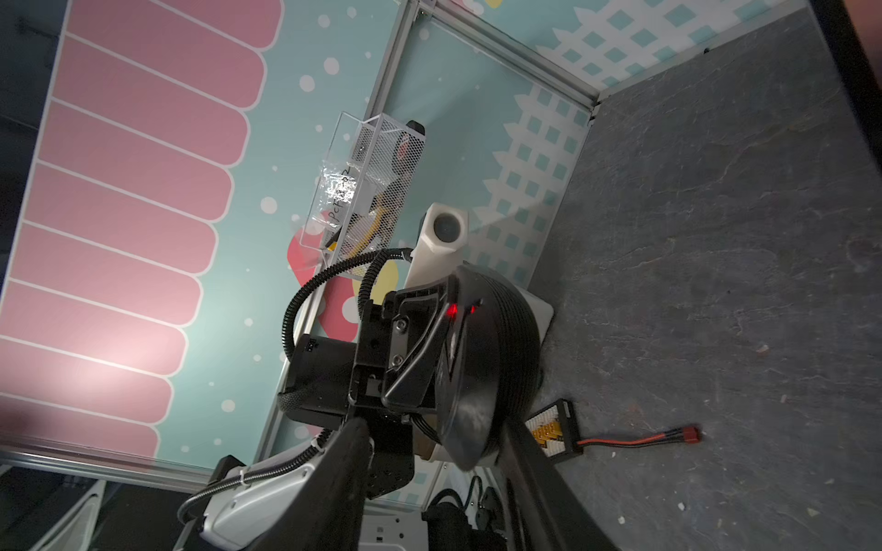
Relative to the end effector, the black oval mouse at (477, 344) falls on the right.
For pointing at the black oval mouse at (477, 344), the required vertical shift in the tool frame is up.
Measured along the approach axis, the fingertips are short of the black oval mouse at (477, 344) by 17 mm.
